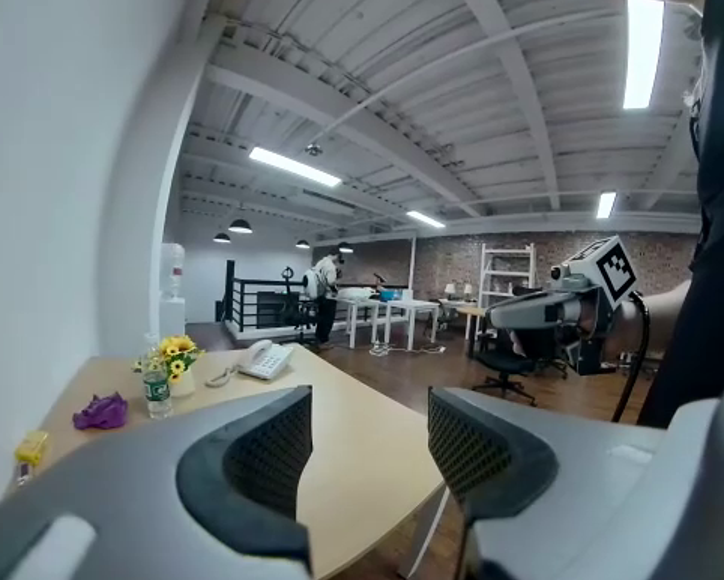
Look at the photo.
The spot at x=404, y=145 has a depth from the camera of 2.5 m.
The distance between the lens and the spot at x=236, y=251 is 5.6 m.
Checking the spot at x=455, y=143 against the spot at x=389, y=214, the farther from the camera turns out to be the spot at x=389, y=214.
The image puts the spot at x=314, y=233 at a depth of 6.0 m.
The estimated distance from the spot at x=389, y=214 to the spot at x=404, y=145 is 2.5 m.
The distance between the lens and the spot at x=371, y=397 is 0.7 m.
